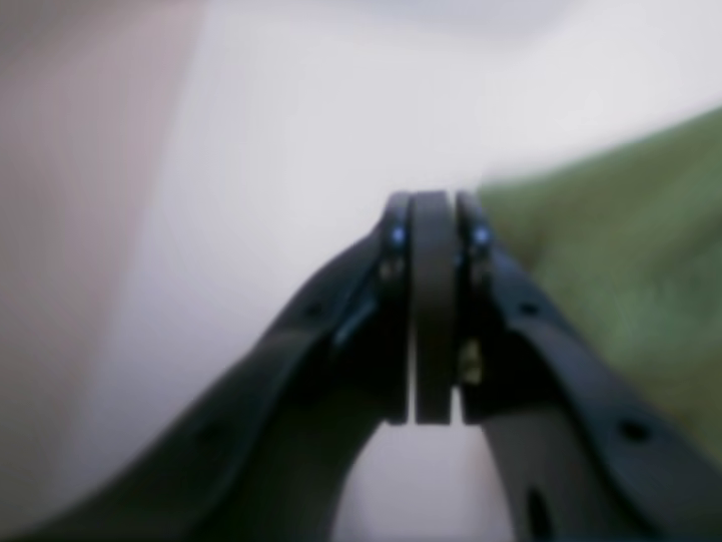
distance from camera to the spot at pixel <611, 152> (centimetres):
21.7
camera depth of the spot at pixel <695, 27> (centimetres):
21.3
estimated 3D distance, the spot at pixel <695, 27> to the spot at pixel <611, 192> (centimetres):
8.2
